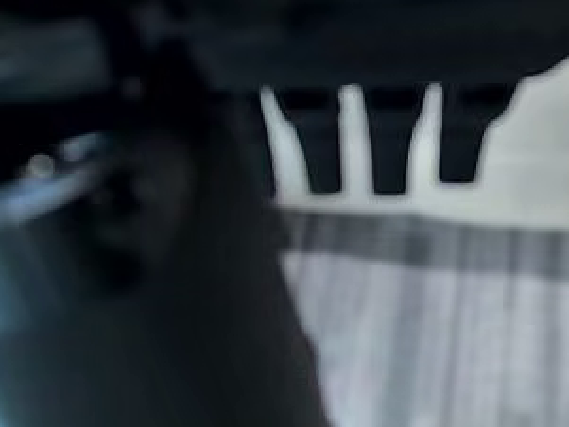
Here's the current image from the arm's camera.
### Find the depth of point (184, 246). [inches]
About 2.6 in from the camera.

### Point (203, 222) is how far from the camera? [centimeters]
Around 6.8 cm.

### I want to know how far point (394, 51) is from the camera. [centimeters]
Estimated at 6.2 cm.

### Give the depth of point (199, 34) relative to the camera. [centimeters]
It's about 6.1 cm away.

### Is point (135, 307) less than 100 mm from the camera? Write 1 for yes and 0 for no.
1

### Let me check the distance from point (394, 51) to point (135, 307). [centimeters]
About 4.0 cm, straight-line.

